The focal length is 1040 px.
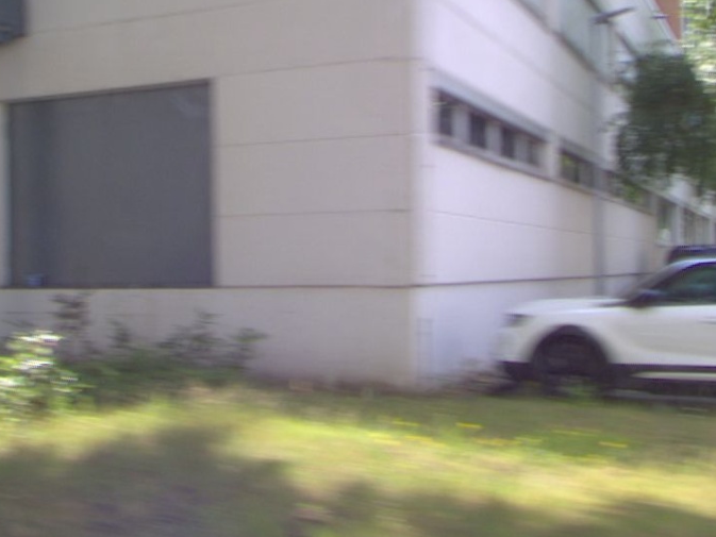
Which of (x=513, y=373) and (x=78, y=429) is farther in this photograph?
(x=513, y=373)

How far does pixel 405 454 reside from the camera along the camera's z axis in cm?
717

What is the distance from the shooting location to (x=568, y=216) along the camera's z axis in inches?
693

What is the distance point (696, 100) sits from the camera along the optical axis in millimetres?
18618

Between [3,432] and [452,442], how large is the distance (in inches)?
129

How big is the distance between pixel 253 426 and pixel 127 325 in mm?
4868

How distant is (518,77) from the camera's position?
14.5 m

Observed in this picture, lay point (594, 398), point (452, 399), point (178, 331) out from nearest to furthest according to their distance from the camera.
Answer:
point (594, 398)
point (452, 399)
point (178, 331)

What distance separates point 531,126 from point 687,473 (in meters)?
9.13

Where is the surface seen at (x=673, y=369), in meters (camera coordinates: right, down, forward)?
(2.93, 0.91, 9.91)

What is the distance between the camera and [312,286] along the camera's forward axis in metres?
11.2

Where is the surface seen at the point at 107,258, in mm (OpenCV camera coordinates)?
(-3036, -110, 12472)

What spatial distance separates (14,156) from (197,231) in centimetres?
283

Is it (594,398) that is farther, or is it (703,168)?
(703,168)

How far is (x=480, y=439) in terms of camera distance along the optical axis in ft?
25.1

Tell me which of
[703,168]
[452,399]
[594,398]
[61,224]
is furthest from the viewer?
[703,168]

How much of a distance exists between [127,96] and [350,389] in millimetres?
4381

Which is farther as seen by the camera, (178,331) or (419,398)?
(178,331)

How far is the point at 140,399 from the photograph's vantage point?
9.10m

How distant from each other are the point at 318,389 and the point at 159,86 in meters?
3.84

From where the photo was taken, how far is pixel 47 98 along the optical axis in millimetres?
12553

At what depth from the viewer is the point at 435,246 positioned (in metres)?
11.2

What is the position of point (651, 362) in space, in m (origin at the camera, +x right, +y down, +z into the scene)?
(2.74, 0.85, 10.00)
